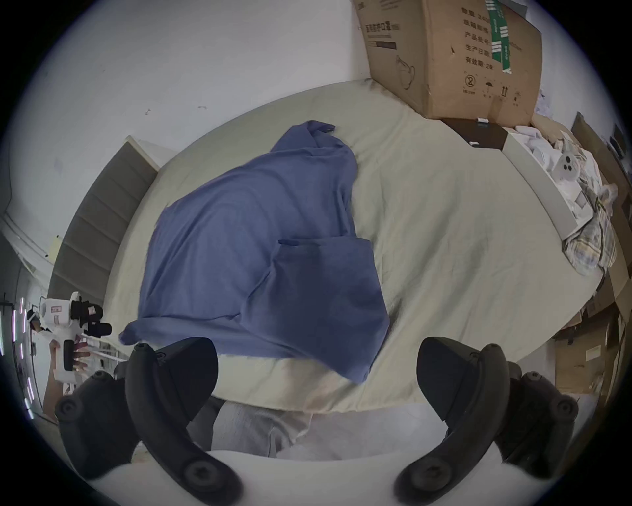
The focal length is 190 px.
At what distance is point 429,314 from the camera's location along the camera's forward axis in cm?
20.3

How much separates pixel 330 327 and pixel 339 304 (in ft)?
0.103

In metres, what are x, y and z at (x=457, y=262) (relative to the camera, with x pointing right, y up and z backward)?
(0.202, -0.013, -0.219)

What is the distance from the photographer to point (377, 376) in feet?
0.621

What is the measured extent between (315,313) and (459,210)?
28.5 centimetres

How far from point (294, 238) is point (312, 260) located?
55 mm

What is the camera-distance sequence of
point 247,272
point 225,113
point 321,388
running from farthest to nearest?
point 225,113 > point 247,272 > point 321,388

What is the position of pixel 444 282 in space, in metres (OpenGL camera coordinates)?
(0.175, -0.040, -0.213)

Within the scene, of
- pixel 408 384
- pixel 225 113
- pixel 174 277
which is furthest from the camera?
pixel 225 113

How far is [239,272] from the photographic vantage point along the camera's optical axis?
304mm

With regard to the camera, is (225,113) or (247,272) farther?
(225,113)

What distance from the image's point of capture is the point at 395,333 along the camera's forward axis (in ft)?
0.673

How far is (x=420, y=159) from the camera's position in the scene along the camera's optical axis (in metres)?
0.319

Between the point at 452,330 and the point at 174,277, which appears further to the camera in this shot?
the point at 174,277

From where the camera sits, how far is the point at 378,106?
0.471m

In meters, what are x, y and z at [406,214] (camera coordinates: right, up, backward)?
(0.146, 0.062, -0.274)

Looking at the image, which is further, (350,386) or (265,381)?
(265,381)

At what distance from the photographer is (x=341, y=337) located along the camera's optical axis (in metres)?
0.212

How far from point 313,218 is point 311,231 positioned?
0.025 m

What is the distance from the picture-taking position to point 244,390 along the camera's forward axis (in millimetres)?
221

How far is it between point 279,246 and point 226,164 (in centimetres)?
42.1

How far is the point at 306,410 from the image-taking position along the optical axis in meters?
0.193

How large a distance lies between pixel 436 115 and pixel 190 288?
778mm
